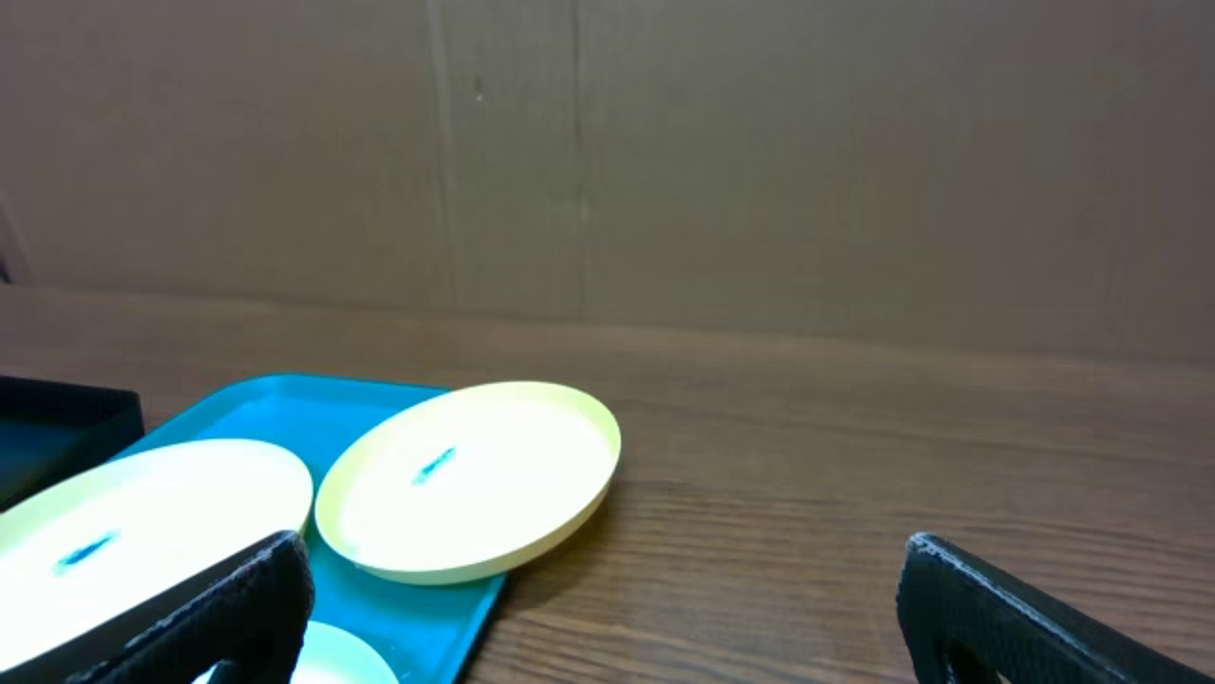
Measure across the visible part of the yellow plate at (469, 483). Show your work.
Physical size ≈ 17.8 cm
Opposite edges: (317, 522), (619, 446)
Size in the image = sqrt((619 - 317)^2 + (522 - 446)^2) = 311 px
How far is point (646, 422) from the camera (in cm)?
47.3
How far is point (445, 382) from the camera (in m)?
0.538
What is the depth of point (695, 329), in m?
0.629
